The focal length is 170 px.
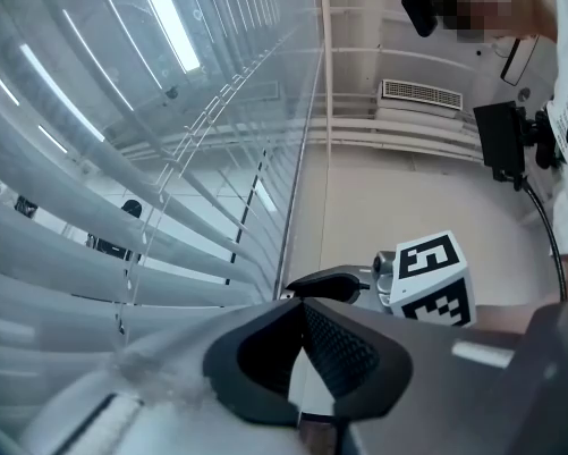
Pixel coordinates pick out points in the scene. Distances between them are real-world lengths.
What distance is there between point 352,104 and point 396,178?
3.718 feet

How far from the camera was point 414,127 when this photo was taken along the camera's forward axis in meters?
1.433

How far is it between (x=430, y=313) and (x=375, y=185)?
2.187m

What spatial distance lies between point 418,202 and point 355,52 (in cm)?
199.4

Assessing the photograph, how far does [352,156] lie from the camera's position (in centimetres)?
214.2

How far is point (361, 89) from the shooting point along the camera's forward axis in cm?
169.8

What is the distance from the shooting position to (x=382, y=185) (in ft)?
6.264

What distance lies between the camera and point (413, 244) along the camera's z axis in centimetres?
15.2

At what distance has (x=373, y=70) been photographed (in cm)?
141.8

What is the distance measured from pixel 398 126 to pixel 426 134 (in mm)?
389

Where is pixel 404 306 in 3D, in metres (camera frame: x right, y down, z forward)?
(0.085, 0.060, 0.103)

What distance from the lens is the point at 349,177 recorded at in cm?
202.1

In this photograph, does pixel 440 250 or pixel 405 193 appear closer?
pixel 440 250

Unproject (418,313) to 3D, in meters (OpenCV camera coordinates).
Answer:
(0.097, 0.067, 0.099)

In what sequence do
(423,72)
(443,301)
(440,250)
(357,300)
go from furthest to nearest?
(423,72) → (357,300) → (440,250) → (443,301)

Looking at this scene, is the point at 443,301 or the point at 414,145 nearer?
the point at 443,301

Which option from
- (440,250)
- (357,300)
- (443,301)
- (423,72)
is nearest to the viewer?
(443,301)

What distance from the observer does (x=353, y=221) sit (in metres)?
1.815

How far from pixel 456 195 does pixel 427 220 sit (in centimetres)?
71.8

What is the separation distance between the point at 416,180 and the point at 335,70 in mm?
1806

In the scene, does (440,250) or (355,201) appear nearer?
(440,250)

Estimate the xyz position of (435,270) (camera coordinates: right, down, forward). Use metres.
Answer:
(0.112, 0.036, 0.100)

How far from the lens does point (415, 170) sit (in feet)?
6.237
